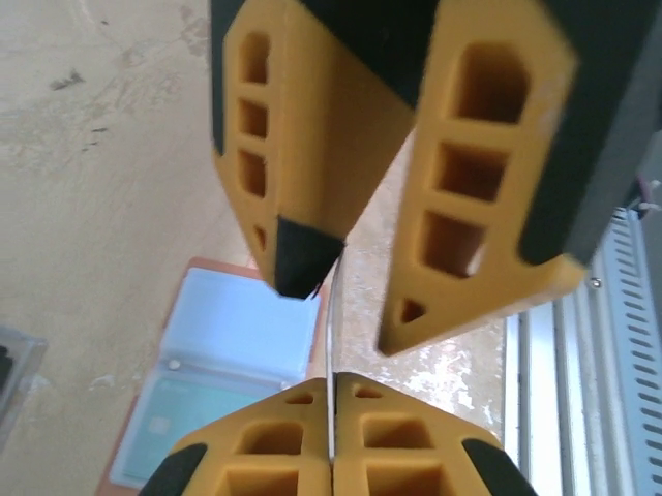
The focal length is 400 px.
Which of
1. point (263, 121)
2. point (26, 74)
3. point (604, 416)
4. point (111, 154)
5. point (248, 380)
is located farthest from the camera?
point (26, 74)

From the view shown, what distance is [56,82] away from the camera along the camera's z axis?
1.242 feet

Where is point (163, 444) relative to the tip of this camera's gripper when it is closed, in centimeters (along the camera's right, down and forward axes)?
(-9.5, 8.1, 13.7)

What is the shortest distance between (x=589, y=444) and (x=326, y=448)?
299 millimetres

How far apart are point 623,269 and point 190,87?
1.447 ft

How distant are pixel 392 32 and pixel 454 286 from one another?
0.065 m

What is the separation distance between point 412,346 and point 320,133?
1.88 inches

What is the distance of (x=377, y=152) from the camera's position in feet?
0.345

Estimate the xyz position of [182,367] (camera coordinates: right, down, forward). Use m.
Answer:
(-0.093, 0.078, 0.258)

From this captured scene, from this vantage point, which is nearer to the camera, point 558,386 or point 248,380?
point 248,380

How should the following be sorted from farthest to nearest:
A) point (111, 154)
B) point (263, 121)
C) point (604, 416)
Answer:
point (111, 154) → point (604, 416) → point (263, 121)

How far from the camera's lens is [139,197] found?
326 mm

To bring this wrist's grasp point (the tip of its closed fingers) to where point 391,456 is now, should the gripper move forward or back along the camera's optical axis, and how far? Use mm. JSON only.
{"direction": "back", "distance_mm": 34}

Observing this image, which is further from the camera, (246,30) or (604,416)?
(604,416)

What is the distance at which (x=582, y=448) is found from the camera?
273 millimetres

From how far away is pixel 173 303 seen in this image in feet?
0.937

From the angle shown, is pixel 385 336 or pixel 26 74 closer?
pixel 385 336

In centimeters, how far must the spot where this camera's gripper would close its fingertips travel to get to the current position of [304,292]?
2.4

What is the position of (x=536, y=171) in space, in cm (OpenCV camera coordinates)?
(2.8, -1.0, 5.3)

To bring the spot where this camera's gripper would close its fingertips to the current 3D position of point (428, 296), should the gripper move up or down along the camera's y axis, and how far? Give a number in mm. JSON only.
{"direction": "up", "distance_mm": 26}

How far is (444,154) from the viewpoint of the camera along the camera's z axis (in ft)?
0.207

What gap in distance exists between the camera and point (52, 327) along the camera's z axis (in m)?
0.265

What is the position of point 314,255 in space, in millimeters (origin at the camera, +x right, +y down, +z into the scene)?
(-3, 2, 97)

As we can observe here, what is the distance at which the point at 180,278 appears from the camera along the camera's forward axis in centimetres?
29.6

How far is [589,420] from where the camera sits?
11.15 inches

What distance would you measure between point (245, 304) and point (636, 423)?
29.3 centimetres
